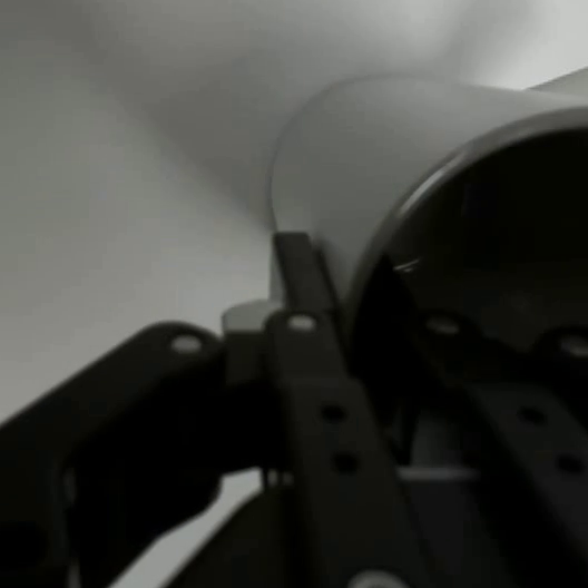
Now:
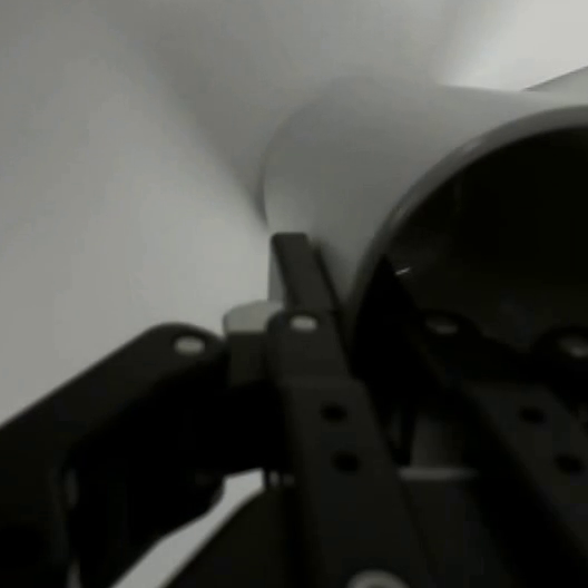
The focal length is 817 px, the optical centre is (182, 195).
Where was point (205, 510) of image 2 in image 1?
on the gripper
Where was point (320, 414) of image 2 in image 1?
on the gripper
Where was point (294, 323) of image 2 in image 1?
on the gripper
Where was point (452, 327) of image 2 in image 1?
on the gripper
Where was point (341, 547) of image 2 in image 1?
on the gripper
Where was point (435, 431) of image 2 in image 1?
on the gripper
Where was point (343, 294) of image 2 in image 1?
on the gripper
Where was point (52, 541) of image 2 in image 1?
on the gripper
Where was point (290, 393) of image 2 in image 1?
on the gripper
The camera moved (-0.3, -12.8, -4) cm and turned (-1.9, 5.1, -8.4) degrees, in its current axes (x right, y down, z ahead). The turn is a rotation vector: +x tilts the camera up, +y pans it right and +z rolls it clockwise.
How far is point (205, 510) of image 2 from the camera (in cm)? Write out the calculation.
Match in image 1: it moves with the camera, so can't triangulate
Estimated depth ≈ 12.3 cm
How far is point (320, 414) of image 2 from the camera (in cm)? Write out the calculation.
Match in image 1: it moves with the camera, so can't triangulate
Estimated depth ≈ 9.8 cm
